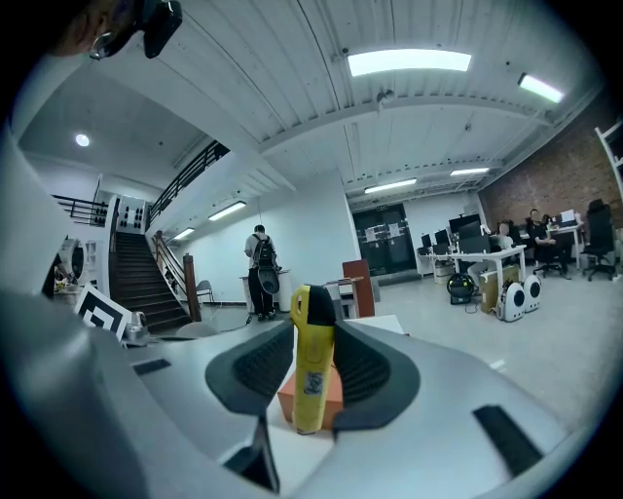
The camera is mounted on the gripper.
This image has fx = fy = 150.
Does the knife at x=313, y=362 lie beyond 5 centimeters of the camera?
yes
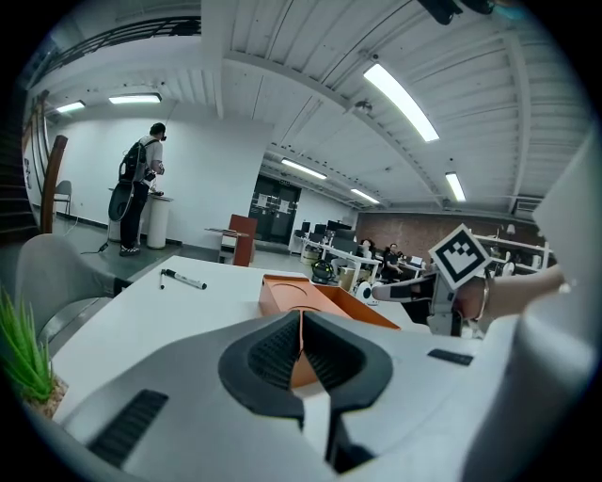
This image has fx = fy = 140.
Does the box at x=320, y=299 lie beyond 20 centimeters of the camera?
yes
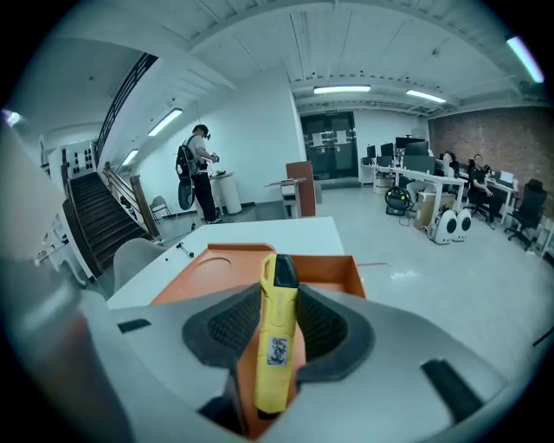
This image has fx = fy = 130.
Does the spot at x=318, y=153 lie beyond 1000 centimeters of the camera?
no
